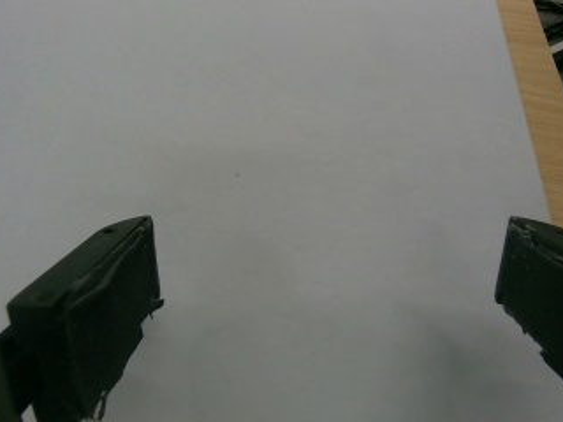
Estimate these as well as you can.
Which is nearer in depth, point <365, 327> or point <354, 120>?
point <365, 327>
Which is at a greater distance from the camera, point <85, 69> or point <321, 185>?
point <85, 69>
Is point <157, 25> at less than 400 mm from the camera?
yes
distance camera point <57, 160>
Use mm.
about 146 mm
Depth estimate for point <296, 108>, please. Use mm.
about 166 mm
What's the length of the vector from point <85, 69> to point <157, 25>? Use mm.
about 45 mm
